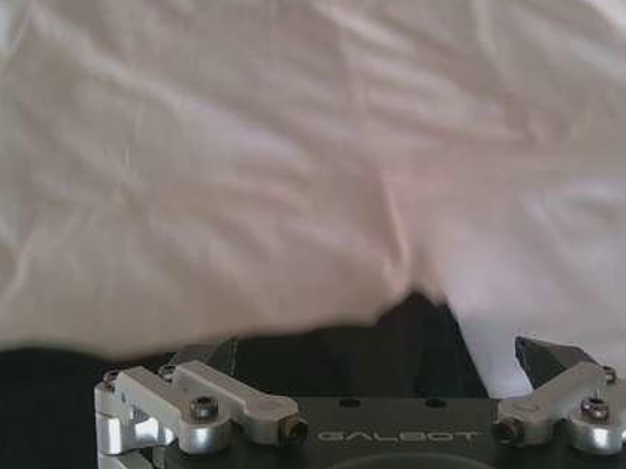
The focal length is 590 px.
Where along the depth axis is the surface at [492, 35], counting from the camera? 0.565 m
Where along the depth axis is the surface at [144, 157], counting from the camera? 0.538 m
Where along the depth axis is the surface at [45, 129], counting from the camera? 0.585 m
